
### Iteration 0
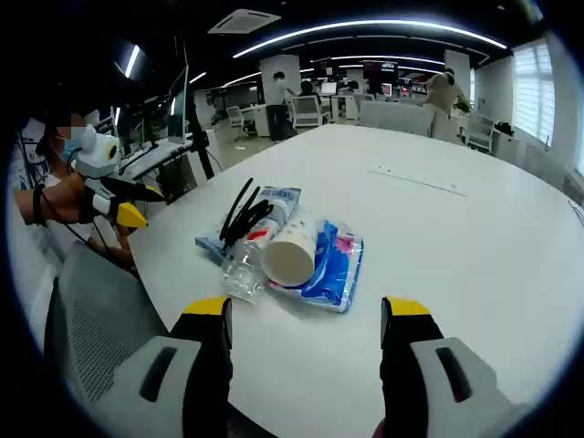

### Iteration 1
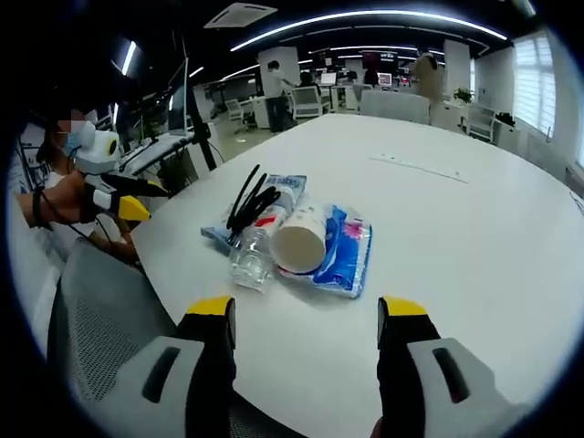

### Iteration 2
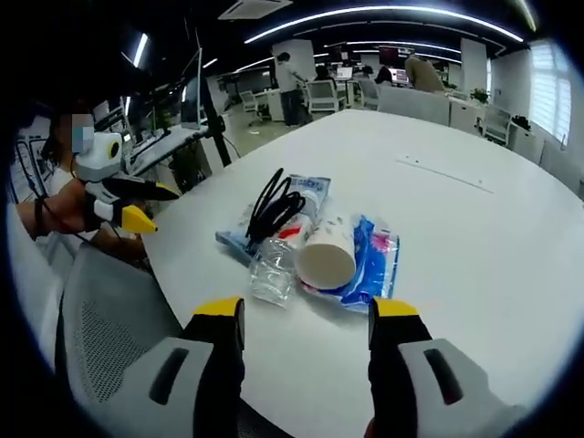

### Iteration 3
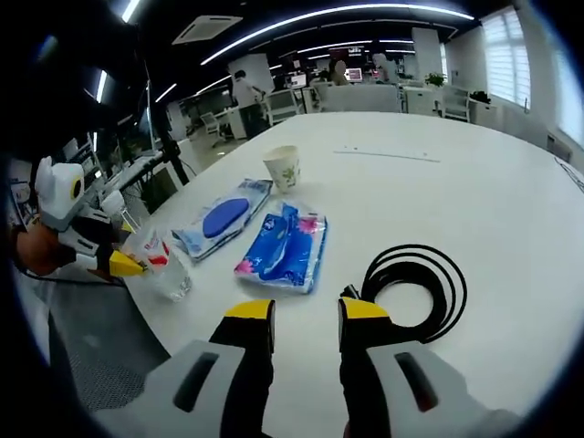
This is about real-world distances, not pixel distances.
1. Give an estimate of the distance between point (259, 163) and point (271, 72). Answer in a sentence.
The actual distance between point (259, 163) and point (271, 72) is close to 574 centimeters.
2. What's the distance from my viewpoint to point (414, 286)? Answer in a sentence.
From the viewpoint of this photo, point (414, 286) is 18 centimeters away.
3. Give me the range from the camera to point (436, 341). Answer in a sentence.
Point (436, 341) is at a depth of 12 centimeters.
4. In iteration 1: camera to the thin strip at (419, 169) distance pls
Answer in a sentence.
The thin strip at (419, 169) has a depth from the camera of 43 centimeters.
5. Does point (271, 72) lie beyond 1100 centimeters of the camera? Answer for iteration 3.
no
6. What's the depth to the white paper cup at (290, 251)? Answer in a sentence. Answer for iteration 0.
Along the camera's viewing axis, the white paper cup at (290, 251) is 22 centimeters out.
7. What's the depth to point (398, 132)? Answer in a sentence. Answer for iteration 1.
The distance between the lens and point (398, 132) is 67 centimeters.
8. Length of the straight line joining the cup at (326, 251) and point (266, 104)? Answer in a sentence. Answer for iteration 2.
A straight line from the cup at (326, 251) to point (266, 104) would be 464 centimeters long.
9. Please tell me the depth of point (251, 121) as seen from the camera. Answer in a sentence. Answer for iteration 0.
The depth at point (251, 121) is 414 centimeters.
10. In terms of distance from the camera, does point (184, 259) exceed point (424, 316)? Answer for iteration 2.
yes
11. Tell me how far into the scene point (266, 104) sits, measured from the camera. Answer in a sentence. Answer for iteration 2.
The camera's distance to point (266, 104) comes out to 394 centimeters.
